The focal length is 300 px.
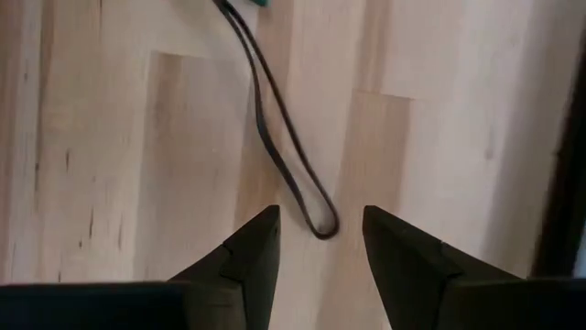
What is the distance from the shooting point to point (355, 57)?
0.424 ft

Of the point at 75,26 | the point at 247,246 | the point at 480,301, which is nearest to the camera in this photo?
the point at 480,301

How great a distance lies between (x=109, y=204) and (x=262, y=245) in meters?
0.10

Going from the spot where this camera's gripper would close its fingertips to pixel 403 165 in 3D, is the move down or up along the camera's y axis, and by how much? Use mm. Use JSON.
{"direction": "up", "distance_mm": 19}

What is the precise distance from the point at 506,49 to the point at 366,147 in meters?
0.07

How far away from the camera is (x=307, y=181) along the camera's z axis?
13.4 cm

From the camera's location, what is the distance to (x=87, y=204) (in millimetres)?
133

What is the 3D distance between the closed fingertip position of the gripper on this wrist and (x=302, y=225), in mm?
31

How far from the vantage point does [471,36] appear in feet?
0.42

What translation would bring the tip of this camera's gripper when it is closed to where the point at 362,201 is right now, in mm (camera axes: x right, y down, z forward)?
(19, -2, 27)

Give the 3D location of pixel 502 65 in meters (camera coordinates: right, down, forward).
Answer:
(0.091, -0.045, 0.131)

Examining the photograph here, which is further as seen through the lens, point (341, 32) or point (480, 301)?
point (341, 32)

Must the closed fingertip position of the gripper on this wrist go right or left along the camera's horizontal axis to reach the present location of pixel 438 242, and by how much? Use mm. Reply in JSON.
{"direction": "right", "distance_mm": 25}

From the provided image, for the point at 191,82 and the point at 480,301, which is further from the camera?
the point at 191,82

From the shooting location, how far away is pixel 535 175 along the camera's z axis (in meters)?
0.14

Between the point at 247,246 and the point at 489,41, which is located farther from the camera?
the point at 489,41

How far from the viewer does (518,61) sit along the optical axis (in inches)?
5.15

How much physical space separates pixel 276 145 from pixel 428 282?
0.09 meters

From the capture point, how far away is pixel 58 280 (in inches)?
5.39

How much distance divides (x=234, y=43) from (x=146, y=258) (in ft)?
0.35

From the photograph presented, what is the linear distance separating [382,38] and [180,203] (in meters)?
0.12

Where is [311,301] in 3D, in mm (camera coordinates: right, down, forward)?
(6, 65, 141)

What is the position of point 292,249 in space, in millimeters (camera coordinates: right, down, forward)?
(-3, 39, 138)

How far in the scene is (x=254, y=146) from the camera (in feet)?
0.43

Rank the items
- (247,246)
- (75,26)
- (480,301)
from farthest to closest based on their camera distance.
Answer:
(75,26)
(247,246)
(480,301)

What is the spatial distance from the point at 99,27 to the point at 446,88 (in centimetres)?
15.3

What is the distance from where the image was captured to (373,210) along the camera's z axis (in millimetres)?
100
